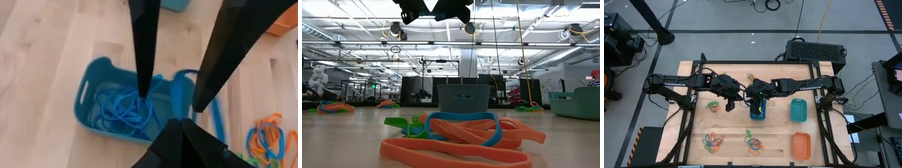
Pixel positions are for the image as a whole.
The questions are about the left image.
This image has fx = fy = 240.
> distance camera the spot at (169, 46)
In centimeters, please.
42.3 centimeters
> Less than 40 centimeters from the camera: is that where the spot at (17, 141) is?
yes
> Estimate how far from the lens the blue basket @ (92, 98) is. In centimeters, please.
34.5 centimeters
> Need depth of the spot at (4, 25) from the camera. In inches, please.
15.1 inches
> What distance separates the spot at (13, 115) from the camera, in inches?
12.9 inches
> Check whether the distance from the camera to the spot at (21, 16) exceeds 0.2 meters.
yes
